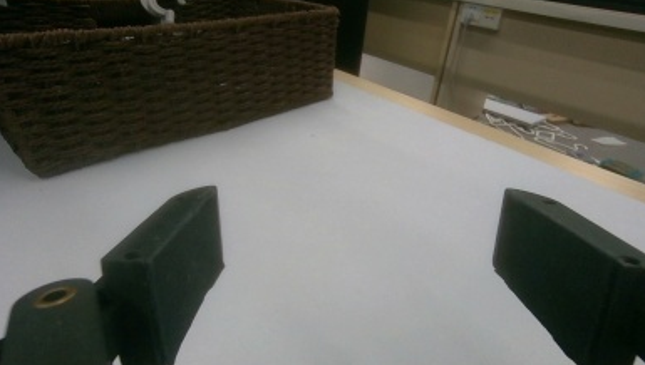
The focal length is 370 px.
Operator: The spot at pixel [448, 153] is how far from the spot at pixel [188, 257] (mm)? Roughly is fine. Number only.
Robot: 390
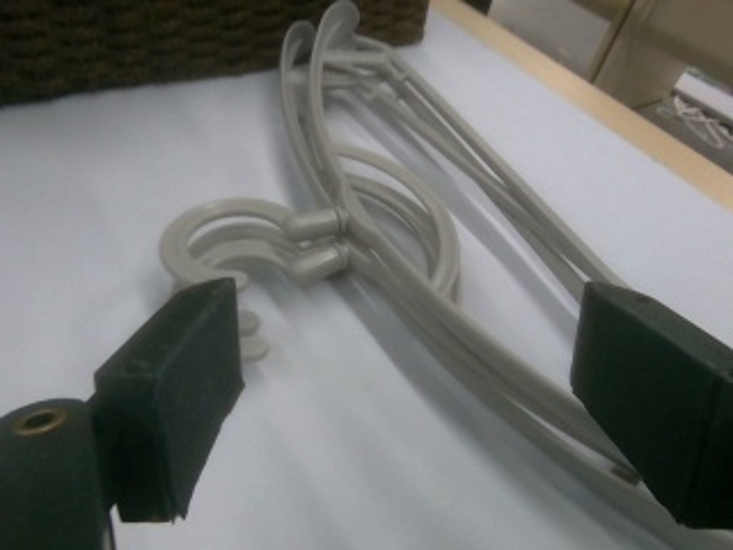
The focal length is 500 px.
Operator: The spot at pixel [592, 63] is how far from the spot at pixel [90, 63] (mm)? Roughly is fine. Number only.
Robot: 1800
